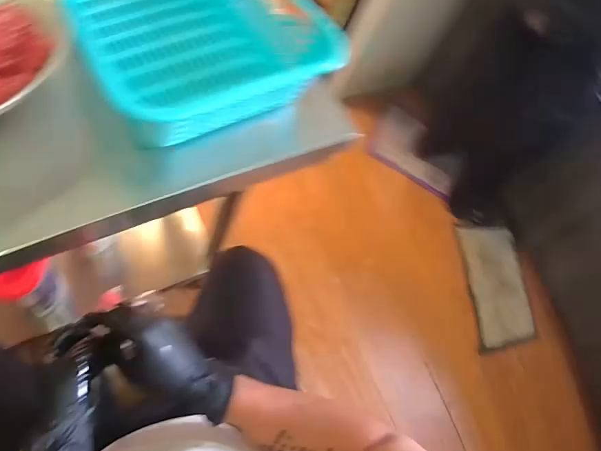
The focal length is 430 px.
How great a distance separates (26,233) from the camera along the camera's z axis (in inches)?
16.03

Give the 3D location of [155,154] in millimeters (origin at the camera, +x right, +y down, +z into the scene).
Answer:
(-162, -79, 451)

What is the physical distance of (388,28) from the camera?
1295 millimetres

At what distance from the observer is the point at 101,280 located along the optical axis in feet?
3.452

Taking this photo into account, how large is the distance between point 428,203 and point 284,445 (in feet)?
4.349

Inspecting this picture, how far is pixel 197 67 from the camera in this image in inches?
18.74

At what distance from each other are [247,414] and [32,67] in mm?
423

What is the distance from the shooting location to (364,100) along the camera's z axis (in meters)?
1.581

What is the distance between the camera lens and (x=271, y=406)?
0.400 metres

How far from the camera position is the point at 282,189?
4.559 ft

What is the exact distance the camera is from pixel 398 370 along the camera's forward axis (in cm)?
124.1

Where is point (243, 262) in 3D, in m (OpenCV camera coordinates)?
(-0.093, 0.060, 0.688)

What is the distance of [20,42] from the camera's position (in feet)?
1.166

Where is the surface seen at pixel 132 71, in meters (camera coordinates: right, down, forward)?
(-0.196, -0.185, 0.453)
